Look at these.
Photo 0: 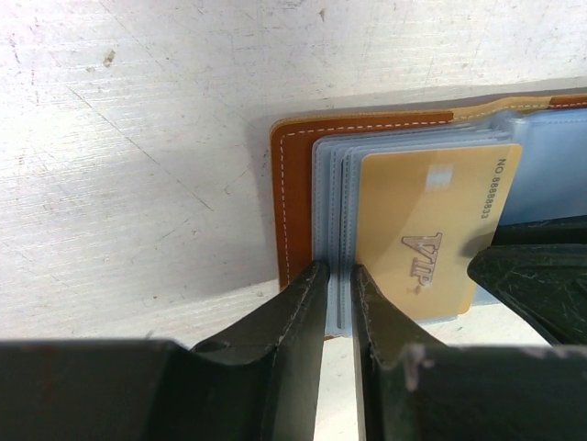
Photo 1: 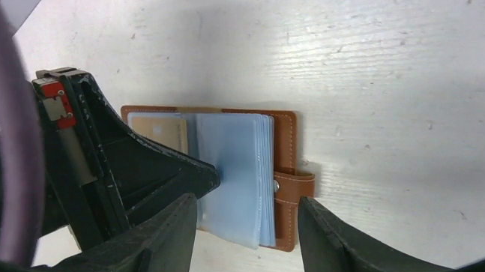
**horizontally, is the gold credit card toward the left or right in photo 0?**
right

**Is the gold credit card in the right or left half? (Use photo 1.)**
left

